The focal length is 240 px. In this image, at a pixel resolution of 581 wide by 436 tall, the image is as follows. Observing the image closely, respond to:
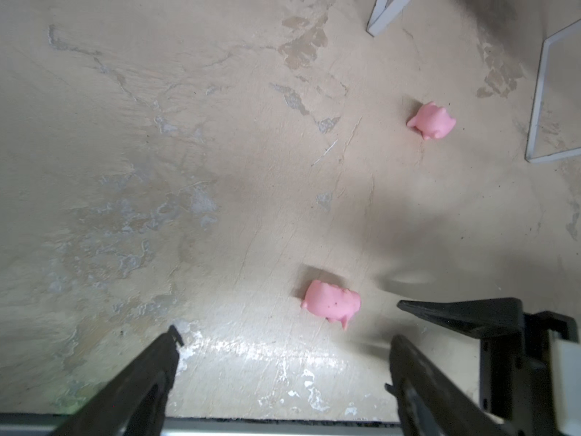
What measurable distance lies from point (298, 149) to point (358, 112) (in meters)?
0.081

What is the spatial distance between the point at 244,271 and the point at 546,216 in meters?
0.432

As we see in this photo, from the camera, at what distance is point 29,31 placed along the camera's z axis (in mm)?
159

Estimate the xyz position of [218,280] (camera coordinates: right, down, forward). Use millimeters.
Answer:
(-58, 46, 194)

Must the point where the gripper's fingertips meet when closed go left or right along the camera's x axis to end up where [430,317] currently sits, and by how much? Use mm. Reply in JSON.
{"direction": "right", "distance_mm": 124}

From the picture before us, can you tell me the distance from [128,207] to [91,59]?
0.106 meters

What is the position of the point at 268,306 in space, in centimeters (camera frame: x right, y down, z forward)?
(-1.9, 6.9, 20.7)

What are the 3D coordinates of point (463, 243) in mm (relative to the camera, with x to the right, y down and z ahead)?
(203, 28, 295)

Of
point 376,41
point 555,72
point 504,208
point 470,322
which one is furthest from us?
point 555,72

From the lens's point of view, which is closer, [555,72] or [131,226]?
[131,226]

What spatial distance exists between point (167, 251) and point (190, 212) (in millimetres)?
32

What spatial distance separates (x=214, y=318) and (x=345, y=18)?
30.2 cm

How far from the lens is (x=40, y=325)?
0.504 ft

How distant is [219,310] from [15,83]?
0.664ft

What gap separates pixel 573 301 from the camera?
367mm

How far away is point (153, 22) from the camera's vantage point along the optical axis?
0.615 feet

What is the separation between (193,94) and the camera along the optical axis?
195mm

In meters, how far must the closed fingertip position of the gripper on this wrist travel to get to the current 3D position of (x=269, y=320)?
0.117

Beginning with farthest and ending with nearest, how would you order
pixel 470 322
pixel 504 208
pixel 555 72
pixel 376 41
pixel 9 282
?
pixel 555 72 → pixel 504 208 → pixel 376 41 → pixel 470 322 → pixel 9 282

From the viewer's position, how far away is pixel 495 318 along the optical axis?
178 millimetres

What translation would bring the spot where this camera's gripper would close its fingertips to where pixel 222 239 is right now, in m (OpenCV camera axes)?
(-0.052, -0.032, 0.101)

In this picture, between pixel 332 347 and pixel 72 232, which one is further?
pixel 332 347

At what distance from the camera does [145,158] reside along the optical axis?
0.180m

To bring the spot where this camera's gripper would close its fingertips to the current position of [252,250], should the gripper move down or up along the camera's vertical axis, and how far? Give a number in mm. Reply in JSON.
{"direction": "up", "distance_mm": 23}

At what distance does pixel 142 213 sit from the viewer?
0.178 meters

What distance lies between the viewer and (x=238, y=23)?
0.697 feet
